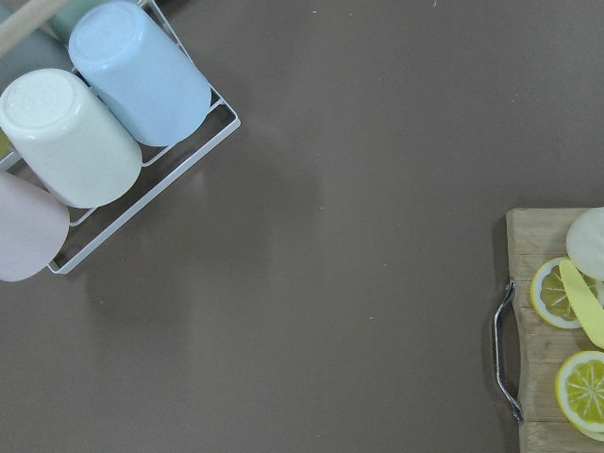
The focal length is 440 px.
**Question:** How far does the spot at pixel (524, 41) lie from the point of view of this shot?
[A] 0.254 m [B] 0.420 m [C] 0.153 m
**Answer:** [B] 0.420 m

**Question:** Judging from the image, how far is the spot at pixel (524, 41) from the spot at pixel (454, 70)?
[A] 0.133 m [B] 0.073 m [C] 0.244 m
**Answer:** [B] 0.073 m

**Question:** Please compute the straight-line distance between the spot at pixel (284, 286) and the spot at pixel (474, 26).
[A] 0.311 m [B] 1.644 m [C] 0.542 m [D] 0.944 m
**Answer:** [A] 0.311 m

**Question:** How far away from the viewer does the spot at pixel (487, 138) sit?
[A] 0.737 m [B] 0.406 m
**Answer:** [B] 0.406 m

**Question:** What's the as-the-crow-flies distance from the spot at pixel (487, 138) to the spot at pixel (83, 240)?
[A] 0.634 m [B] 0.244 m [C] 0.394 m [D] 1.022 m
**Answer:** [C] 0.394 m

**Question:** Please tell me the depth of the spot at pixel (527, 220) as seen from the camera.
[A] 0.375 m [B] 0.582 m
**Answer:** [A] 0.375 m

**Question:** Please report the distance between the lens and the spot at pixel (474, 26).
[A] 0.234 m [B] 0.427 m [C] 0.779 m
**Answer:** [B] 0.427 m

**Question:** Camera-to-spot at pixel (83, 240) range?
[A] 0.858 m [B] 0.602 m [C] 0.422 m [D] 1.224 m
**Answer:** [C] 0.422 m

